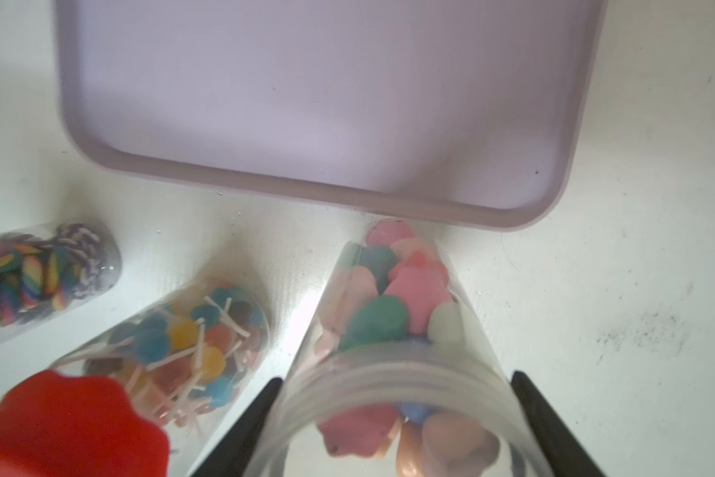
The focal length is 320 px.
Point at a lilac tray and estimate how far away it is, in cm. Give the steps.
Position in the image: (269, 181)
Edge pixels: (58, 82), (589, 82)
Size in the image = 589 − 58 = 531 px
Real size ≈ 32.2 cm
Distance = focal length × real size / size in the image = 320 × 32.2 / 531 = 19.4 cm
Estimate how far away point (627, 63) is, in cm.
18.2
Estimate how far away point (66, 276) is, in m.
0.191
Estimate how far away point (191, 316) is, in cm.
17.5
